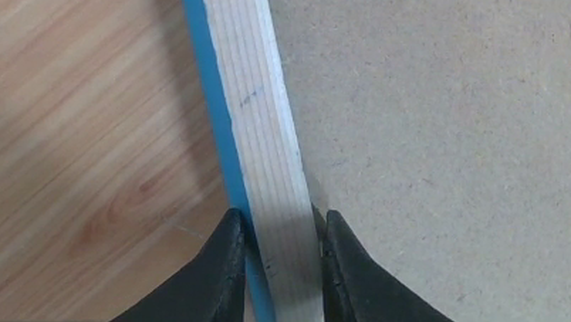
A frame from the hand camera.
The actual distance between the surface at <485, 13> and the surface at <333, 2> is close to 4.3 centimeters.
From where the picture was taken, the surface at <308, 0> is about 14.6 centimeters away.
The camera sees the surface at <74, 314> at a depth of 14.4 centimeters.
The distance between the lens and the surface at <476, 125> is 16.5 centimeters.
